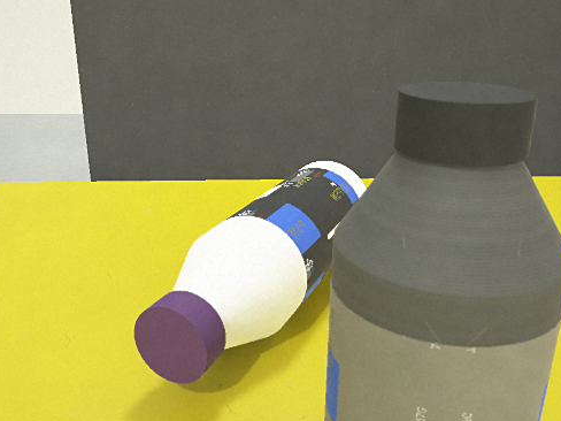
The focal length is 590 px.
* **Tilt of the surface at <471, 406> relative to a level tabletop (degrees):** 90
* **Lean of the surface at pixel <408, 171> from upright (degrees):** 33
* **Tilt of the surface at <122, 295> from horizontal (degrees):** 0
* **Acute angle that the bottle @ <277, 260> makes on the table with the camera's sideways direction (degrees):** 66
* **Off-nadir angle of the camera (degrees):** 69
